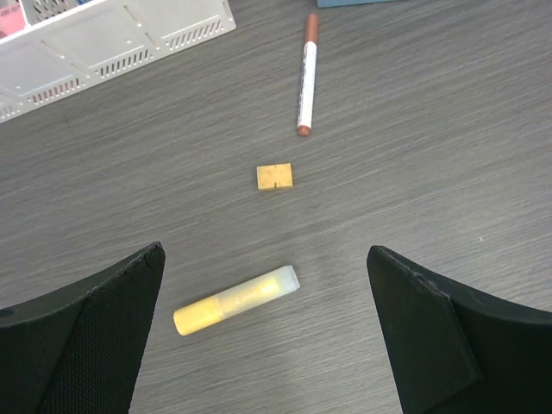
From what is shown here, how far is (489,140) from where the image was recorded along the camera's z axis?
306mm

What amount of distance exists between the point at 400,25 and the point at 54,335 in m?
0.37

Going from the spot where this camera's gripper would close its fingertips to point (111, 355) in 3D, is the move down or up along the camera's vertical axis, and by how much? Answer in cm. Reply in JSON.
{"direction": "down", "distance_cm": 2.5}

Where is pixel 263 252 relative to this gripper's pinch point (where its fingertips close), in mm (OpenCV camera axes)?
(-9, 23, 170)

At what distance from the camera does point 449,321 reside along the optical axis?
0.09 m

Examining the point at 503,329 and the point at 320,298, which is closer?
the point at 503,329

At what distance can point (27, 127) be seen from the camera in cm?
37.0

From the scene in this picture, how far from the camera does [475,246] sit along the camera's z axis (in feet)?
0.97

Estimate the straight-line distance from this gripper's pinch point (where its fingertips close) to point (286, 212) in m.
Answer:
0.17

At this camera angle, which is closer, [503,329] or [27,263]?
[503,329]

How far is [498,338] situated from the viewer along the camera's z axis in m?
0.07

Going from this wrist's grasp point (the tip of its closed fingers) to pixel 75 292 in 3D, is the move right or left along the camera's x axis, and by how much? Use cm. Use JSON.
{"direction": "left", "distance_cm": 5.1}

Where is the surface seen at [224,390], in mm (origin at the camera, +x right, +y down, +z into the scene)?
(-48, 166, 307)

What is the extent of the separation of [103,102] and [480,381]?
401 mm

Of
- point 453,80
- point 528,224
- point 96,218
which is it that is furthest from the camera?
point 96,218

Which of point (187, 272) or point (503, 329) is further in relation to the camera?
point (187, 272)

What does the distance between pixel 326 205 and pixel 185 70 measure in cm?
20.6

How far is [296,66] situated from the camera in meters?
0.34

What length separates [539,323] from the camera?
59mm

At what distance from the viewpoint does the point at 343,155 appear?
32.2 centimetres

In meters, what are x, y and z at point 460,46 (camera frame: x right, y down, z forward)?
(0.176, -0.156, 0.321)

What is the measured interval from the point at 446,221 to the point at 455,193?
1.05 inches

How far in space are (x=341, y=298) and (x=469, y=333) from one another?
0.23 meters

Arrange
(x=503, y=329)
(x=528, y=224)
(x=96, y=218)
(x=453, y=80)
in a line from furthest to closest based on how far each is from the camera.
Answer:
1. (x=96, y=218)
2. (x=453, y=80)
3. (x=528, y=224)
4. (x=503, y=329)

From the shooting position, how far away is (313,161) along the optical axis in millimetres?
325

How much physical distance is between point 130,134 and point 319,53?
212mm

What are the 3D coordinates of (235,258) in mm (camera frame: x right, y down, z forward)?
(-40, 47, 322)
